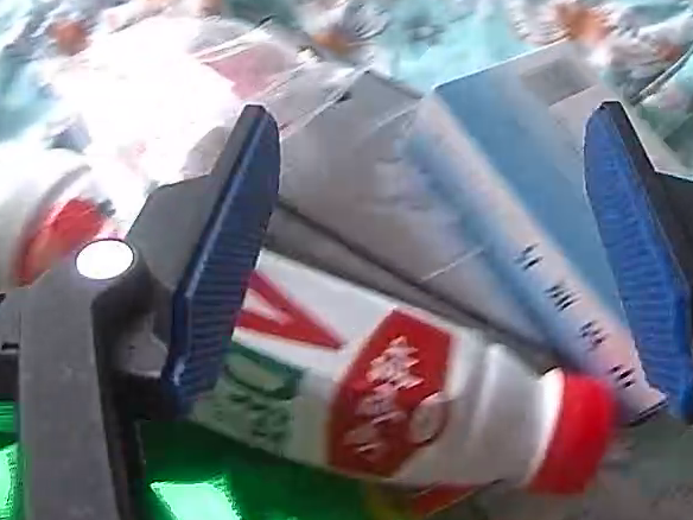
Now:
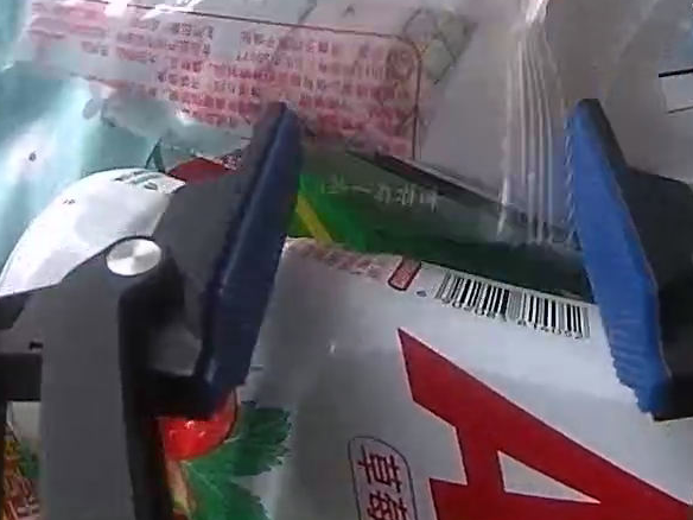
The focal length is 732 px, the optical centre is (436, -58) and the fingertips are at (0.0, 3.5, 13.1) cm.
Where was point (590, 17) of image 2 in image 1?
[340, 128]
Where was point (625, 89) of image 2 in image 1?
[347, 166]
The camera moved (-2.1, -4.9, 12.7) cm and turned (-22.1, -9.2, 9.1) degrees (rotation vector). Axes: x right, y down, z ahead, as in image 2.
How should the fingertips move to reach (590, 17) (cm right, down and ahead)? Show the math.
In image 1: (340, 128)
Lens distortion: small
Without the rotation = (340, 128) rotated by (22.1, 9.2, -9.1) degrees = (467, -155)
Parallax in y = -155 - 17 = -172 px
Pixels from centre = -155 - (-58) = -97 px
Depth = (focal length * move down - pixels from centre * move ahead) / parallax = (732 * (-4.9) - (-97) * 12.7) / (-172) = (-3586.8 - (-1231.9)) / (-172) = -2354.9 / (-172) = 13.7 cm
Right of the camera = (x - centre x) * depth / focal length = (590 - 436) * 13.7 / 732 = 2.9 cm
Down from the camera = (y - centre y) * depth / focal length = (17 - (-58)) * 13.7 / 732 = 1.4 cm
Offset = (right, down, depth) - fingertips = (2.9, 1.4, 13.7) - (0.0, 3.5, 13.1) = (2.9, -2.1, 0.6) cm
Between the fingers? no
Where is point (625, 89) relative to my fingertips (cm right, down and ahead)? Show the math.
In image 1: (347, 166)
Lens distortion: small
Without the rotation = (347, 166) rotated by (22.1, 9.2, -9.1) degrees = (480, -121)
Parallax in y = -121 - 89 = -210 px
Pixels from centre = -121 - (-58) = -63 px
Depth = (focal length * move down - pixels from centre * move ahead) / parallax = (732 * (-4.9) - (-63) * 12.7) / (-210) = (-3586.8 - (-800.1)) / (-210) = -2786.7 / (-210) = 13.3 cm
Right of the camera: about 3.6 cm
Down from the camera: about 2.8 cm
Offset = (right, down, depth) - fingertips = (3.6, 2.8, 13.3) - (0.0, 3.5, 13.1) = (3.6, -0.7, 0.2) cm
Between the fingers? maybe
